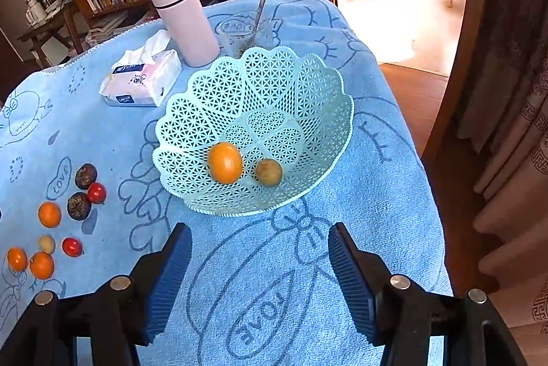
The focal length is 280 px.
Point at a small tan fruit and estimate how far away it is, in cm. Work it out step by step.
Position in the image: (269, 172)
Edges: (255, 169), (282, 176)
Size in the image = √((282 - 255)² + (176 - 169)²) = 28 px
Actual size ≈ 2.8 cm
Depth = focal length · actual size / size in the image = 280 · 2.8 / 28 = 28.0 cm
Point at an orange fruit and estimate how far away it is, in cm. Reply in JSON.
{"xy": [225, 163], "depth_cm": 28.3}
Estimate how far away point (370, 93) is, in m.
0.299
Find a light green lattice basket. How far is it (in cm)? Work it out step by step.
Position in the image: (306, 84)
Edges: (159, 174), (344, 88)
Size in the image = √((344 - 159)² + (174 - 88)²) = 204 px
Actual size ≈ 21.3 cm
Depth = focal length · actual size / size in the image = 280 · 21.3 / 204 = 29.2 cm
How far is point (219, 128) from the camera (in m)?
0.347
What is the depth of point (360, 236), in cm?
22.7
